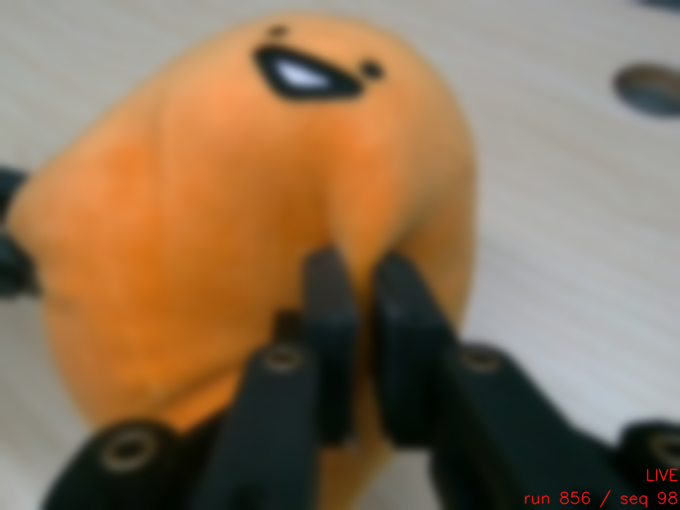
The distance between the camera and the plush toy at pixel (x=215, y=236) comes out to 0.094 meters.
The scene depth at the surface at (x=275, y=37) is 0.104 meters.
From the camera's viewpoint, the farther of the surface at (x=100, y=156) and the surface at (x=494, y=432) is the surface at (x=100, y=156).
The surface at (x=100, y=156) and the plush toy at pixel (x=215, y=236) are 0.031 meters apart.
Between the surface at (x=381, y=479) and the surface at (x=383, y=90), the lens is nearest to the surface at (x=383, y=90).
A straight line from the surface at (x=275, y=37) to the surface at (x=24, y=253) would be 0.086 meters long.
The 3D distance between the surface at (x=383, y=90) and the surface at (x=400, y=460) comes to 0.150 meters.
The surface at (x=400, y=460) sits 0.189 meters from the camera.
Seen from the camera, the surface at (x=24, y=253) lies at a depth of 0.117 meters.
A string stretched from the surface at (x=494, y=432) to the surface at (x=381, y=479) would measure 0.147 meters.
